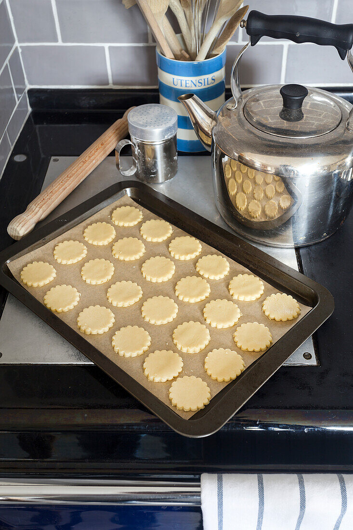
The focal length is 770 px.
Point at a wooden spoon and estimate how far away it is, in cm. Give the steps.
Position in the image: (229, 31)
Edges: (212, 56), (246, 5)
Apparent size = sqrt((246 - 212)**2 + (56 - 5)**2) = 61 px
True size ~ 10.2 cm
Depth = focal length * true size / apparent size = 770 * 10.2 / 61 = 128.8 cm
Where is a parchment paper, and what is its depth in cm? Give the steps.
Position in the image: (150, 291)
Edges: (30, 253), (273, 342)
Apparent size = sqrt((273 - 30)**2 + (342 - 253)**2) = 259 px
True size ~ 38.9 cm
Depth = focal length * true size / apparent size = 770 * 38.9 / 259 = 115.6 cm
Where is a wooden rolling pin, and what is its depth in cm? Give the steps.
Position in the image: (69, 179)
Edges: (10, 236), (133, 107)
Apparent size = sqrt((133 - 10)**2 + (236 - 107)**2) = 178 px
True size ~ 30.4 cm
Depth = focal length * true size / apparent size = 770 * 30.4 / 178 = 131.5 cm
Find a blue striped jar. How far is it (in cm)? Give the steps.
Position in the image: (190, 83)
Edges: (184, 152), (194, 61)
Apparent size = sqrt((194 - 184)**2 + (152 - 61)**2) = 92 px
True size ~ 15.7 cm
Depth = focal length * true size / apparent size = 770 * 15.7 / 92 = 131.4 cm
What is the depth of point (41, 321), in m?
1.141
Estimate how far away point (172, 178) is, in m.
1.363
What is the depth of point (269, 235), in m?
1.212
